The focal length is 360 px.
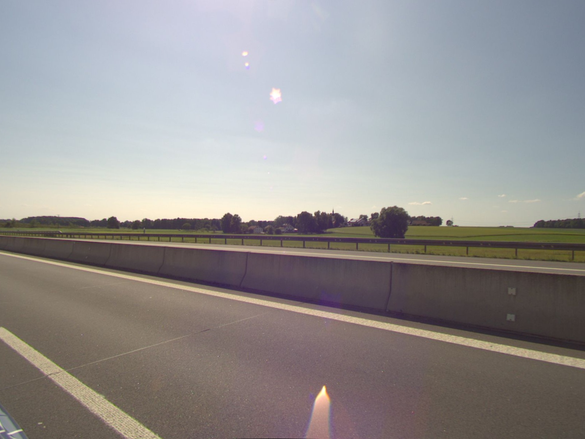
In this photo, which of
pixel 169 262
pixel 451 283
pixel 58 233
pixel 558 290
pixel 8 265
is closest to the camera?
pixel 558 290

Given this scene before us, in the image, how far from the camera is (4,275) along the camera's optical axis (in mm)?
10603

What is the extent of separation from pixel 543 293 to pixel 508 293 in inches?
15.3

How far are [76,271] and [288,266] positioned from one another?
26.4ft

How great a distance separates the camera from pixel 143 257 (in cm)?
1124

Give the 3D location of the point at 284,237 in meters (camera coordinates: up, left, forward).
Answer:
(-1.21, 0.55, 24.96)

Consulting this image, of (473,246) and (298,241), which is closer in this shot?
(473,246)

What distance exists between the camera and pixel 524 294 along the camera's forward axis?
5.03m

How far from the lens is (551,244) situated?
15869mm

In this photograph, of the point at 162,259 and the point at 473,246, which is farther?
the point at 473,246

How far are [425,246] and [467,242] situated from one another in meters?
1.99

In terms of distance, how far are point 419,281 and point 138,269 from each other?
852 cm

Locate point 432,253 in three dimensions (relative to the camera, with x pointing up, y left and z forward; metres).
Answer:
(-1.68, -7.03, 18.79)

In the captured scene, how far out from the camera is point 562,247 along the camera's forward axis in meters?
15.6

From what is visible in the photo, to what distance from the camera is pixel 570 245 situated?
1551 centimetres

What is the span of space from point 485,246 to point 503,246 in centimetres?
74

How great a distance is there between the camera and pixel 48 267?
12.5 metres

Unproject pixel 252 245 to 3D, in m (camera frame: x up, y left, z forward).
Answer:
(-1.84, 2.94, 26.70)

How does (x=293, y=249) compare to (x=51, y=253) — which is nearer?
(x=51, y=253)

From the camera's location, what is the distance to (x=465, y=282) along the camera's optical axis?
5.49m

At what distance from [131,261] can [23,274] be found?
122 inches

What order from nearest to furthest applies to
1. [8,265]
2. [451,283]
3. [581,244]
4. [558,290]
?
[558,290] < [451,283] < [8,265] < [581,244]

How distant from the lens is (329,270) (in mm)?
6929
